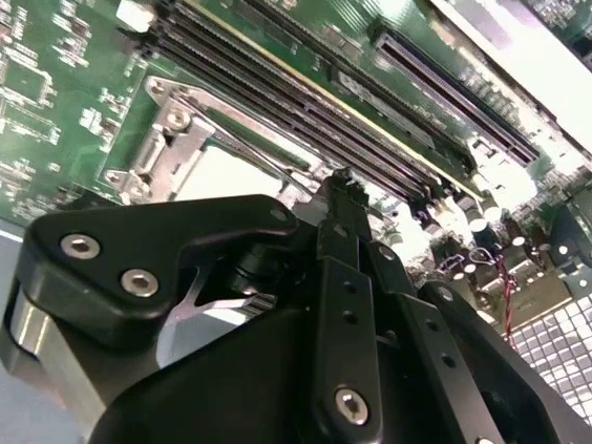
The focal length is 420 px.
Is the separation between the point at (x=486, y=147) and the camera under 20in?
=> yes
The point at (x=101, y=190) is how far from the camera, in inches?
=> 8.2in
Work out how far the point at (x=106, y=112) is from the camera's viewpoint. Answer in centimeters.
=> 17.9cm
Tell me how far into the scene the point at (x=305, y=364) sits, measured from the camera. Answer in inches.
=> 2.8in
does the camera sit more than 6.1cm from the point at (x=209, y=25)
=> yes
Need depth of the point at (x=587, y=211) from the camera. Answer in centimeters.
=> 19.3cm
